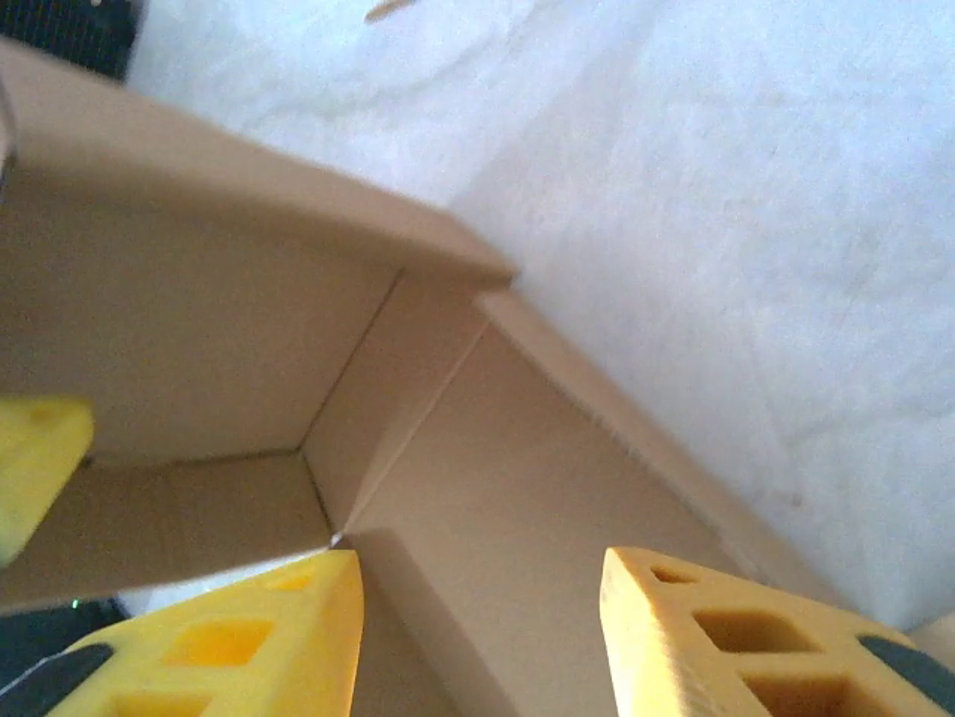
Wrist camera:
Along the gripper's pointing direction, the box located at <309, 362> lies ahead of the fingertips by 15.5 cm.
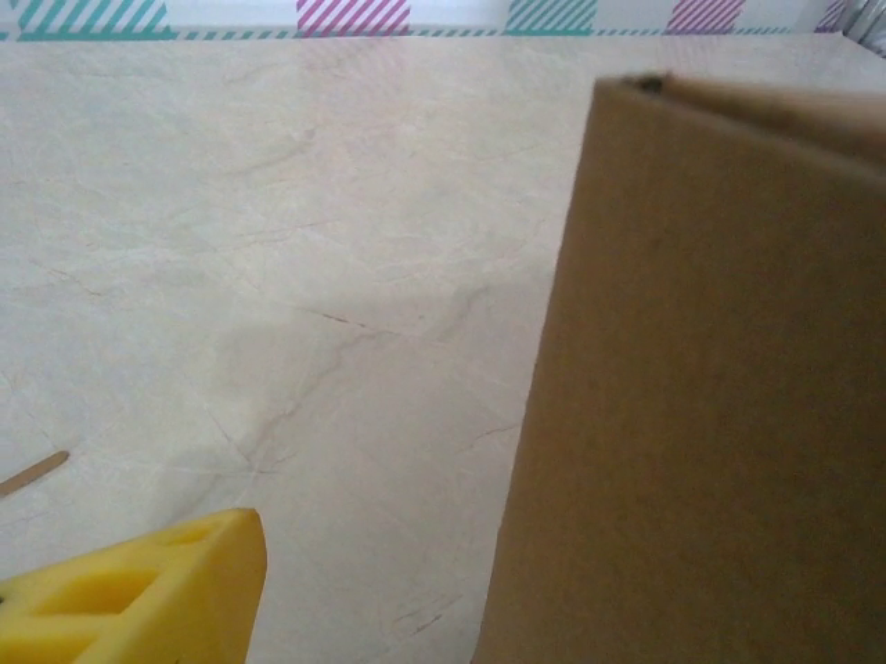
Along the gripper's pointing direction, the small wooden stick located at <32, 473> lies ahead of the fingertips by 5.8 cm.
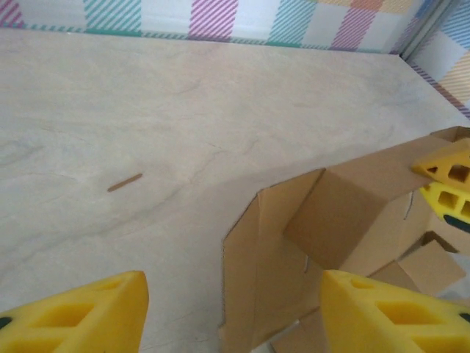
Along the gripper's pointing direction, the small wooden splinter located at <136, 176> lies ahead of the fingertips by 21.2 cm.
